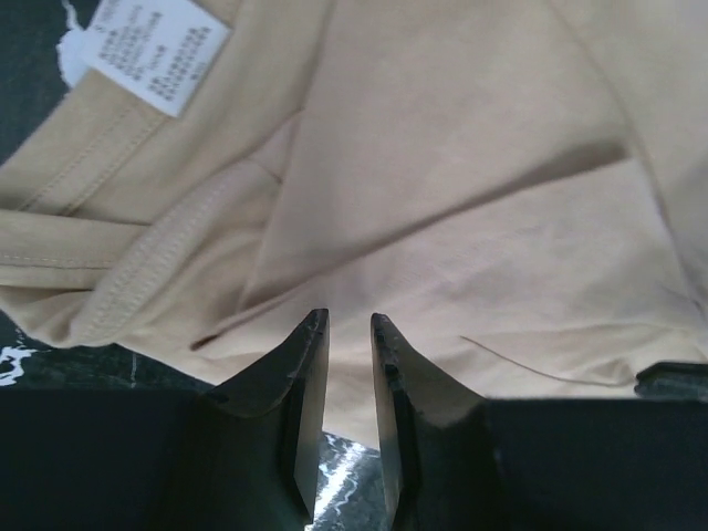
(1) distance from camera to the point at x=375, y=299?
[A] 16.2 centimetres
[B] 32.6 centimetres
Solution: A
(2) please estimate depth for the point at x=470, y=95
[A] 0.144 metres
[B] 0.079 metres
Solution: A
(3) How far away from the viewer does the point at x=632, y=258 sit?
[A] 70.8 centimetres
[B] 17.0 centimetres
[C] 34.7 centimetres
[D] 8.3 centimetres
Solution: B
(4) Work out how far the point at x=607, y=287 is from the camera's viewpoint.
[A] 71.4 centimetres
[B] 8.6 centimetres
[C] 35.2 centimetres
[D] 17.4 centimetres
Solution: D
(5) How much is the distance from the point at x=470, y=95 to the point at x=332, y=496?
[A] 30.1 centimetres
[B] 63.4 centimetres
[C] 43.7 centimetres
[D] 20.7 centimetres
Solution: D
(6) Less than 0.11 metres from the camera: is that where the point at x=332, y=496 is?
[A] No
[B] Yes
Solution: A
